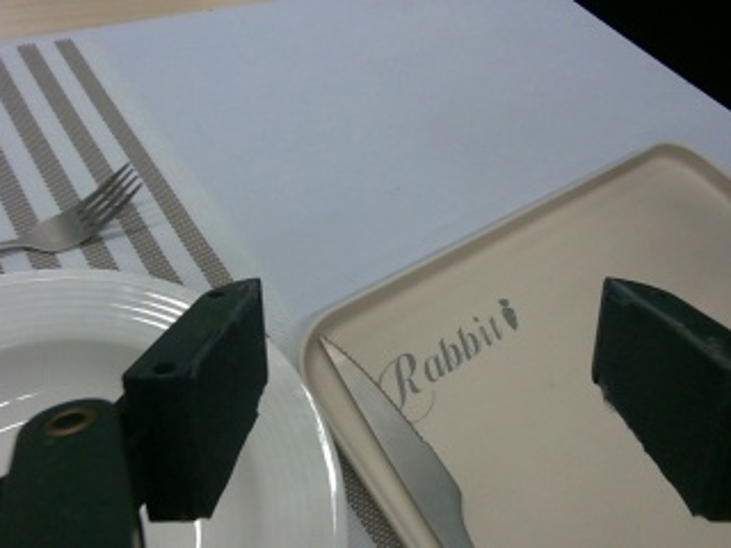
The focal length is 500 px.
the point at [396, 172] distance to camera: 34.0 centimetres
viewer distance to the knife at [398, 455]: 22.3 centimetres
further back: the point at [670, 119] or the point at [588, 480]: the point at [670, 119]
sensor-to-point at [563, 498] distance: 22.6 centimetres
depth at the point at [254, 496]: 18.7 centimetres
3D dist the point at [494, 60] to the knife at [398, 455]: 37.4 centimetres
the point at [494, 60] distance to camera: 45.0 centimetres
